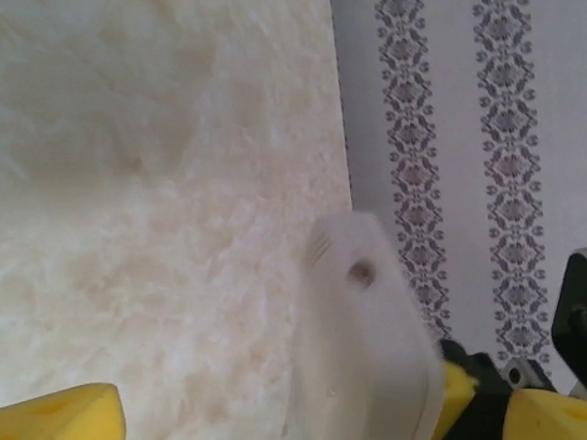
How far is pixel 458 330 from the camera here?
28.02 inches

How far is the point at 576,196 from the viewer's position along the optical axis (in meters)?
0.62

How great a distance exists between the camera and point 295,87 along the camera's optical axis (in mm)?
559

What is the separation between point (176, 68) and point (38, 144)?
0.14 meters

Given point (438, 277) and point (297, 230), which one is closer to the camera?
point (297, 230)

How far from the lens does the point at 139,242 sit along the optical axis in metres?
0.35

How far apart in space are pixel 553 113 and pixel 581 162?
71mm

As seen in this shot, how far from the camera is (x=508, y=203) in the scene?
65.7 centimetres

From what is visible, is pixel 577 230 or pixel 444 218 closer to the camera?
pixel 577 230

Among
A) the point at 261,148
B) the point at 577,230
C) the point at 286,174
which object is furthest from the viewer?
the point at 577,230

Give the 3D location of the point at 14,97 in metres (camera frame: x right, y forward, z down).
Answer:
(-0.152, 0.274, -0.067)

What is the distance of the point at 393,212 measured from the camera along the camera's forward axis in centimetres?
73.5

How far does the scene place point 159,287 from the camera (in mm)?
361

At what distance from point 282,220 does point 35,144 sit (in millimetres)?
275

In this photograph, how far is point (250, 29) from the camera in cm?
48.6

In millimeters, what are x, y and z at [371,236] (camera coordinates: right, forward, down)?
(17, 104, 3)

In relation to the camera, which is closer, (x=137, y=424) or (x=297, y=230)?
(x=137, y=424)

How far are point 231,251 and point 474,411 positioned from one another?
0.29 m

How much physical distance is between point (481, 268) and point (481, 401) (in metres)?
0.55

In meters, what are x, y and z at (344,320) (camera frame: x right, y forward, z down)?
(0.009, 0.090, 0.018)

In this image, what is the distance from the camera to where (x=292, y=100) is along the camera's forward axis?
554 mm

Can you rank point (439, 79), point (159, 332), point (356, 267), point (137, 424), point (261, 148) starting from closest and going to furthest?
point (356, 267), point (137, 424), point (159, 332), point (261, 148), point (439, 79)

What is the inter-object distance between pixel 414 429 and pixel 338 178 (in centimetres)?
57.5
